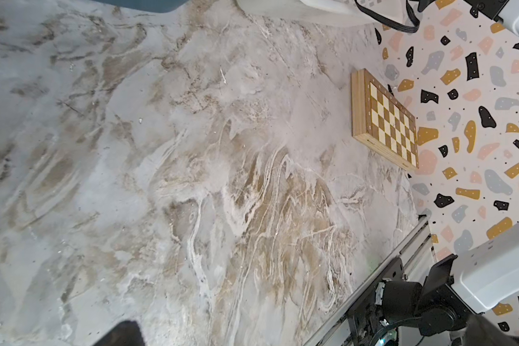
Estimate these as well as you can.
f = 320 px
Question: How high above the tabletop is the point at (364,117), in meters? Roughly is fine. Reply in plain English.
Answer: Its height is 0.03 m.

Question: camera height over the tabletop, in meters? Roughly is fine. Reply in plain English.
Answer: It's 0.27 m up.

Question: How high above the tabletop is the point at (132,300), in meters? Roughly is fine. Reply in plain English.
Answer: Its height is 0.00 m.

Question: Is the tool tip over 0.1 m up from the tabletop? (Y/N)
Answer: Y

